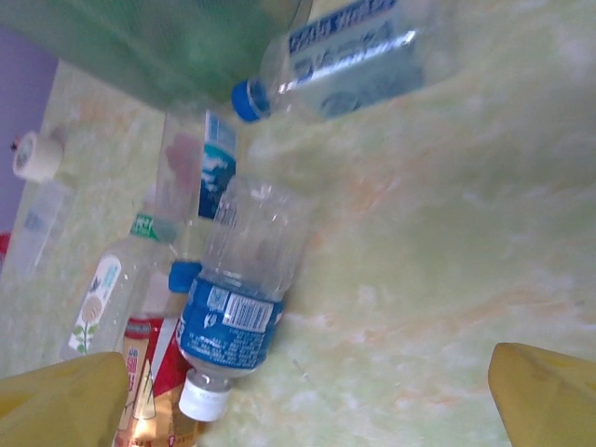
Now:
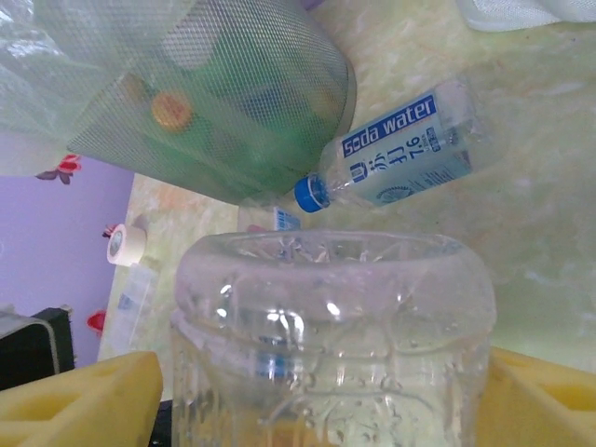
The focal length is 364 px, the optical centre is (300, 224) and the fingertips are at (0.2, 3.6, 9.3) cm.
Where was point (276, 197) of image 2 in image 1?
[211, 105]
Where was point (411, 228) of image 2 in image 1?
[354, 146]
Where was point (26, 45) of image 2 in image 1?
out of view
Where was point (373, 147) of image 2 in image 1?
[323, 42]
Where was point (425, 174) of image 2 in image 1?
[375, 79]
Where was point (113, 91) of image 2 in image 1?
out of view
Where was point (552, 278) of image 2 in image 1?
[489, 200]
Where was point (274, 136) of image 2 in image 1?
[214, 27]
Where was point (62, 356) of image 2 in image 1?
out of view
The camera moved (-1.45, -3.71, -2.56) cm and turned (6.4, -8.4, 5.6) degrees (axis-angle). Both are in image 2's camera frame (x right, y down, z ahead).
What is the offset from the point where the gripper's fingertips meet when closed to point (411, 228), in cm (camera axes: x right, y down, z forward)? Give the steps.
Same point in image 1: (354, 146)
Lens distortion: small
Without the rotation = (354, 146) rotated by (-6.4, 8.4, -5.6) degrees = (402, 178)
Parallax in y = 178 - 228 = -50 px
Pixels from centre = 178 - 224 = -46 px
Depth = (focal length × move down - pixels from centre × move ahead) / parallax = (364 × (-3.71) - (-46) × (-2.56)) / (-50) = (-1350.44 - 117.76) / (-50) = -1468.2 / (-50) = 29.4 cm
Right of the camera = (x - centre x) × depth / focal length = (411 - 300) × 29.4 / 364 = 9.0 cm
Down from the camera = (y - centre y) × depth / focal length = (228 - 224) × 29.4 / 364 = 0.3 cm
Offset = (right, down, depth) - fingertips = (9.0, 0.3, 29.4) - (0.2, 3.6, 9.3) = (8.8, -3.3, 20.1) cm
If I closed now, would that point be between the fingertips? no
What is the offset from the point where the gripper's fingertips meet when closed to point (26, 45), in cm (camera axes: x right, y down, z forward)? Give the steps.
Same point in image 1: out of view, so can't triangulate
Depth by eye ≈ 18.0 cm
Right of the camera ≈ -13.7 cm
Down from the camera ≈ -9.0 cm
Offset = (right, down, depth) - fingertips = (-13.7, -9.0, 18.0) - (0.2, 3.6, 9.3) = (-13.9, -12.6, 8.7) cm
If I closed now, would that point be between the fingertips? no
